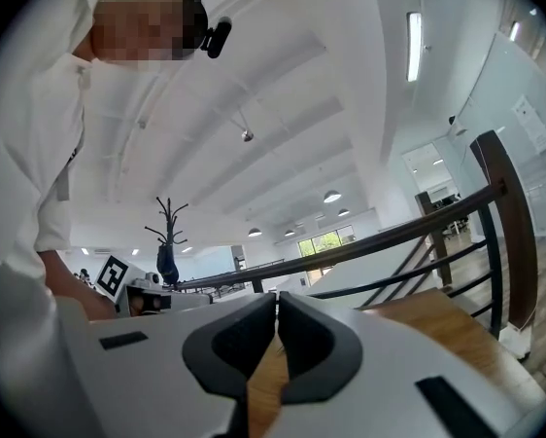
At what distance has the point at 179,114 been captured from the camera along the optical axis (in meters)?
2.013

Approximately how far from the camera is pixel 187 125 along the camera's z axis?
7.476 feet

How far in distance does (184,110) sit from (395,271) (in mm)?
4151

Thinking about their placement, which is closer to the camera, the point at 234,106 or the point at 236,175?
the point at 234,106

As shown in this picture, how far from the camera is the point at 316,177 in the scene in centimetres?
482.7

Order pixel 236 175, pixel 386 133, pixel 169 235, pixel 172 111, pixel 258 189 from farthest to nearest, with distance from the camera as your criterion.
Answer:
pixel 258 189 > pixel 236 175 > pixel 172 111 > pixel 386 133 > pixel 169 235

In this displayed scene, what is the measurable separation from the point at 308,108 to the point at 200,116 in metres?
2.074

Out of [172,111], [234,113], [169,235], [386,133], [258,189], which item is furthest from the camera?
[258,189]

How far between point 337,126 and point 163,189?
4.786 m

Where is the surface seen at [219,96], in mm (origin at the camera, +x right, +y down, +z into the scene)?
(-908, -2003, 1975)

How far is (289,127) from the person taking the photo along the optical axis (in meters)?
2.982

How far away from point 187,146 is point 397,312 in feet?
12.331

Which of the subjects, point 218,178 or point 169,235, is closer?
point 169,235

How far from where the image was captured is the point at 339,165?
14.551 ft

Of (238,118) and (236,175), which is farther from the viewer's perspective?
(236,175)

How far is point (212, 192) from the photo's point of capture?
173.57 inches

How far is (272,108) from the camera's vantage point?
2453mm

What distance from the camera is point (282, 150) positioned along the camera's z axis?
3.588 m

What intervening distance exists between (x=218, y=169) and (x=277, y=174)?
1.729 meters

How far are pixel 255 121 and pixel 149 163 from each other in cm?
249.2

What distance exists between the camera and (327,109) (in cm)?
261.0

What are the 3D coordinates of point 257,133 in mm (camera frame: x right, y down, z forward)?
(-343, -1852, 2973)

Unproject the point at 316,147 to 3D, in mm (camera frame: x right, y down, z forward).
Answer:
(1146, -1935, 3662)
